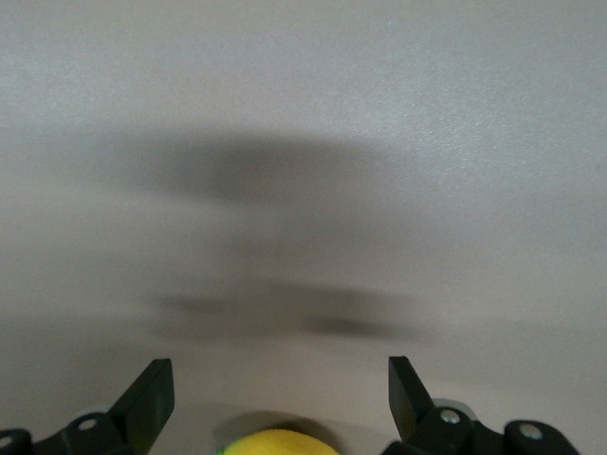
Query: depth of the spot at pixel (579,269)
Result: It's roughly 187 mm from the lens.
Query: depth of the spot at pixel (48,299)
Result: It's roughly 214 mm from the lens.
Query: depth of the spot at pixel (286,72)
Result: It's roughly 177 mm from the lens.
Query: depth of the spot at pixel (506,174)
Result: It's roughly 179 mm from the lens.
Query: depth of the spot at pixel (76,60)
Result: It's roughly 183 mm from the lens.
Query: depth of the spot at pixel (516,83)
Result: It's roughly 170 mm from the lens.
